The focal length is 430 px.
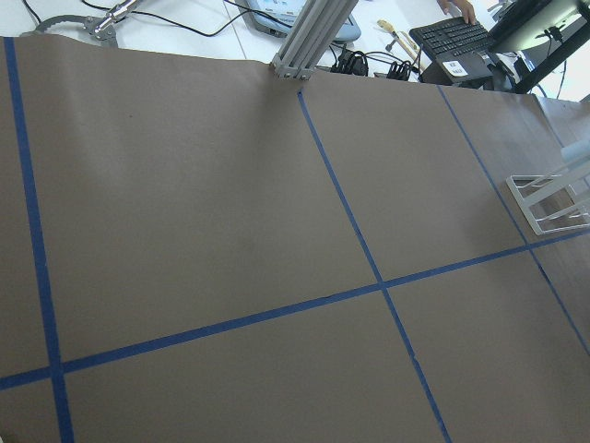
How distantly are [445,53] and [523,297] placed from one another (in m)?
0.800

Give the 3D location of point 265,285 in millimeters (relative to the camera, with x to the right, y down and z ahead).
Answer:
(-36, 73, 511)

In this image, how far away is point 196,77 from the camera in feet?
2.025

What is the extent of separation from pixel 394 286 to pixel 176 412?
335 millimetres

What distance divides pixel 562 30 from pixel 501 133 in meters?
0.549

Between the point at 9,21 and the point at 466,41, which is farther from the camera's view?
the point at 466,41

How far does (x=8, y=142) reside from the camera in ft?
1.471

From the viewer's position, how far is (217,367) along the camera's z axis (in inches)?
17.31

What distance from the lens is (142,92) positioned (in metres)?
0.561

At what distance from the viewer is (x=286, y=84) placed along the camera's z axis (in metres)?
0.704

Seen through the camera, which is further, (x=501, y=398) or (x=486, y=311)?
(x=486, y=311)

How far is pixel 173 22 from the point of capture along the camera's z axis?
80.2cm

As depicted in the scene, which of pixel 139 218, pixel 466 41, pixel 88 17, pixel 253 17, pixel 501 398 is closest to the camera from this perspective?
pixel 139 218

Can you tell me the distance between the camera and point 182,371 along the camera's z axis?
16.62 inches

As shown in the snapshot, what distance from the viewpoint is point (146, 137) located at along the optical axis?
530mm

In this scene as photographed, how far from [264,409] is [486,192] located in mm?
618

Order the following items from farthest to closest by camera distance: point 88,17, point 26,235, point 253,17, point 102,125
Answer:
1. point 253,17
2. point 88,17
3. point 102,125
4. point 26,235

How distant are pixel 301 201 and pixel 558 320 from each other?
0.515 m

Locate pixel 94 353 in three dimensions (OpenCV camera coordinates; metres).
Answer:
(-0.185, 0.119, 0.394)

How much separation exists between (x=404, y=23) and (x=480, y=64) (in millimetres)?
248

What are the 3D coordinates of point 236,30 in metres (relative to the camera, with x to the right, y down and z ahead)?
(-0.121, -0.395, 0.878)

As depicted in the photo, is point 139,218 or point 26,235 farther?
point 139,218

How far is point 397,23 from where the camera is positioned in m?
1.226
